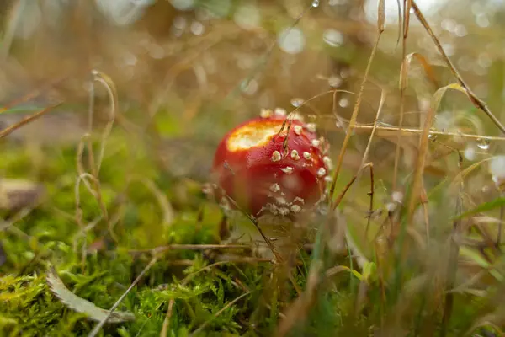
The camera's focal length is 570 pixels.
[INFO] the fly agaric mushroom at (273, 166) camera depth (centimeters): 21
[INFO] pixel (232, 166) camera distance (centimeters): 22
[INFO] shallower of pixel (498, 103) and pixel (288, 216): pixel (288, 216)
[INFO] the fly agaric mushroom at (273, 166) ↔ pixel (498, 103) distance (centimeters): 14
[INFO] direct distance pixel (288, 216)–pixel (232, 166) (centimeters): 3
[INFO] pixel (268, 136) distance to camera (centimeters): 22
